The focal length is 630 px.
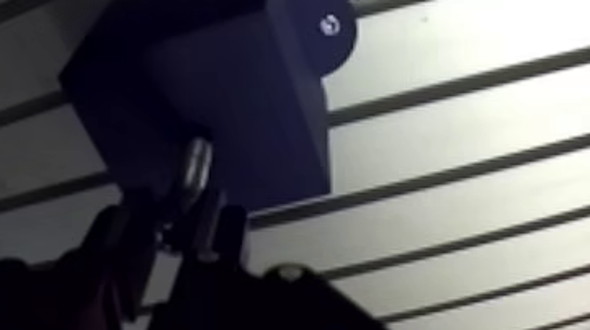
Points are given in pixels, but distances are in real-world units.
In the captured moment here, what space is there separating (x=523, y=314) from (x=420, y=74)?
0.193m

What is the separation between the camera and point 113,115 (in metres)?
0.206

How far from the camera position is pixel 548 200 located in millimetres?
319

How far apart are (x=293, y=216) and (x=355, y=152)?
5.1 cm

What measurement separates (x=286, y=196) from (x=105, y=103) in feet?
0.238

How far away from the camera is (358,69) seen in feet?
0.901

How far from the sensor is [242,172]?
22.0 cm

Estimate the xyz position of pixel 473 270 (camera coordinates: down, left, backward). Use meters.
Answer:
(0.061, -0.103, -0.351)

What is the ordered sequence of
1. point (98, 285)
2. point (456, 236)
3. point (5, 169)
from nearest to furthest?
point (98, 285) → point (5, 169) → point (456, 236)

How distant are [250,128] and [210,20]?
0.129 feet

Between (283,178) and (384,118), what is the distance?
0.086 meters

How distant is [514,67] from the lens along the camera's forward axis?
27.8 cm

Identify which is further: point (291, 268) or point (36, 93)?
point (36, 93)

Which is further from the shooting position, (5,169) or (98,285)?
(5,169)

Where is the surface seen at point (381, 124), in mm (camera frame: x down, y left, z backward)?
(-19, -41, -292)

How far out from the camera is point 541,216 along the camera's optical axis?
32.6 cm

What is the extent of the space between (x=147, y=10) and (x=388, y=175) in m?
0.146

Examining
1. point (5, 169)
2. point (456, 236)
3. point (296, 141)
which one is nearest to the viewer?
point (296, 141)

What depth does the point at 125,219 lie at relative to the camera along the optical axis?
0.503 ft

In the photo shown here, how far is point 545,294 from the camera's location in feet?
1.199

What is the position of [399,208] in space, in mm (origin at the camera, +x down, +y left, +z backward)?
(22, -54, -322)

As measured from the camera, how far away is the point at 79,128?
29.4cm

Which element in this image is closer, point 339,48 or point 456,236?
point 339,48
